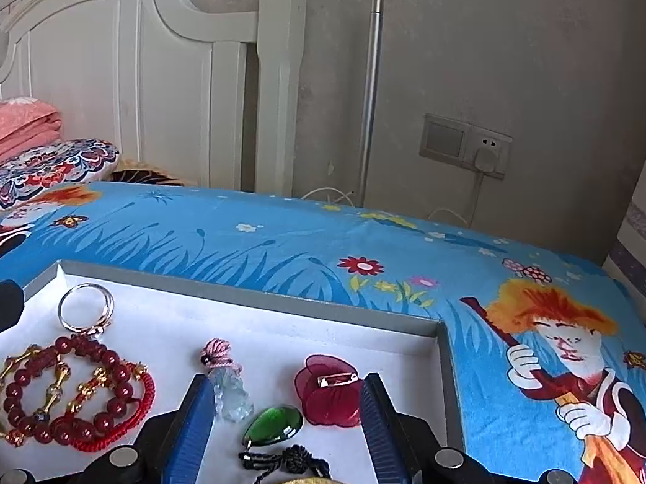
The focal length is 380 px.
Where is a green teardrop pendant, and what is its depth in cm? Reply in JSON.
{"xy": [276, 425], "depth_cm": 18.7}
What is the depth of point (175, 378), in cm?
21.5
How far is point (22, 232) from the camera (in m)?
0.364
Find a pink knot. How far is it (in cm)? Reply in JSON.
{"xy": [226, 385], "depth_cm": 19.9}
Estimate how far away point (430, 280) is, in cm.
33.0
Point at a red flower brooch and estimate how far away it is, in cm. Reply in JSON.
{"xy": [328, 388], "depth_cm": 18.9}
